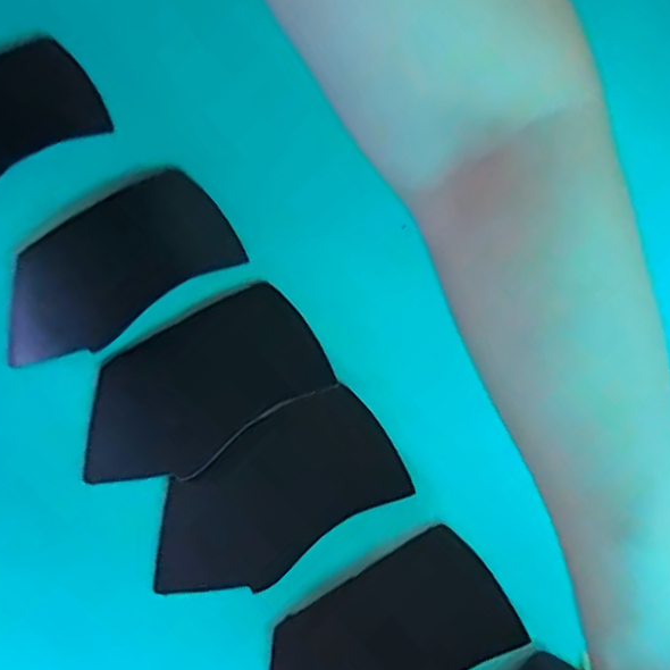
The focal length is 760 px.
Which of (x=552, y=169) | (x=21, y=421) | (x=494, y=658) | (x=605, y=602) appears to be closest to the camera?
(x=552, y=169)

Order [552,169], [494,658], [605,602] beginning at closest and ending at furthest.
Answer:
[552,169] < [605,602] < [494,658]

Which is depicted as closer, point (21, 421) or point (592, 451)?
point (592, 451)

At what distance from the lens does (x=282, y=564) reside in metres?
0.365

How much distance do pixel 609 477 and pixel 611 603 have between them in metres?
0.049

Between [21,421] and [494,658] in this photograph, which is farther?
[21,421]

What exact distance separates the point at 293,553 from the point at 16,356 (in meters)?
0.177

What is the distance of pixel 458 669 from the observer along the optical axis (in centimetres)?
34.6

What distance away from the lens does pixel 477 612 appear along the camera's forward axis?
356 mm

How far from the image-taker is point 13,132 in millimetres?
441

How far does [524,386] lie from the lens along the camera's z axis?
27.7 cm

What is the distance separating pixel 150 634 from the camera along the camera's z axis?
366 millimetres

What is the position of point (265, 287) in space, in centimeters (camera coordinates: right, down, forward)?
(-3.6, -2.4, 41.0)

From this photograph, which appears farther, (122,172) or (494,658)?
(122,172)

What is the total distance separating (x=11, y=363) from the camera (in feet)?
1.324

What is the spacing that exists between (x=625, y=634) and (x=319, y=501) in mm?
158

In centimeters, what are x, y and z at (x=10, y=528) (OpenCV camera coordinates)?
(-16.1, 9.8, 38.2)

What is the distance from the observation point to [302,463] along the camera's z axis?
0.381 m

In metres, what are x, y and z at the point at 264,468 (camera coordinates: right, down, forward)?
(-0.035, 0.068, 0.380)

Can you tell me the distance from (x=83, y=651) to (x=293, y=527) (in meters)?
0.118

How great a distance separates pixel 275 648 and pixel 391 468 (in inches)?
4.09

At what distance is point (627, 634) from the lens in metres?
0.267

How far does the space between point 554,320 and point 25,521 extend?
0.280 m
